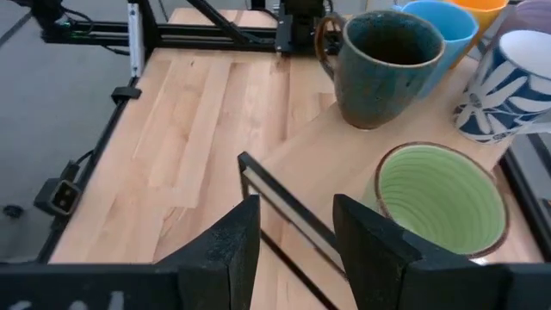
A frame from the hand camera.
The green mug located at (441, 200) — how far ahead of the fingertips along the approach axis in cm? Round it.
approximately 10 cm
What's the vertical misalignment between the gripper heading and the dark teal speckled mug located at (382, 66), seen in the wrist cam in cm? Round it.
up: 4 cm
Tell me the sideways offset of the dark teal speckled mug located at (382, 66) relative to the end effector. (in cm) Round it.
right: 9 cm
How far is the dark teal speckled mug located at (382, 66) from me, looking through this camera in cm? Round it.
approximately 26 cm
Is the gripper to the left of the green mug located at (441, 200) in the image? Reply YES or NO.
YES
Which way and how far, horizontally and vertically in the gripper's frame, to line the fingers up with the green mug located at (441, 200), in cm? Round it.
right: 13 cm, down: 6 cm
